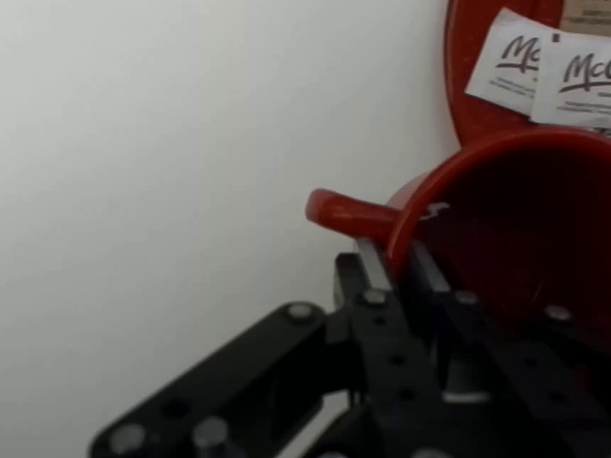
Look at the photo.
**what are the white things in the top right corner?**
small paper packets

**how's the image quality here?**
a bit soft and blurry

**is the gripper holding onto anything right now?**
yes, it's gripping the rim of a red cup.

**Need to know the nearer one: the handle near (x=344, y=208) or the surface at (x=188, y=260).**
the handle near (x=344, y=208)

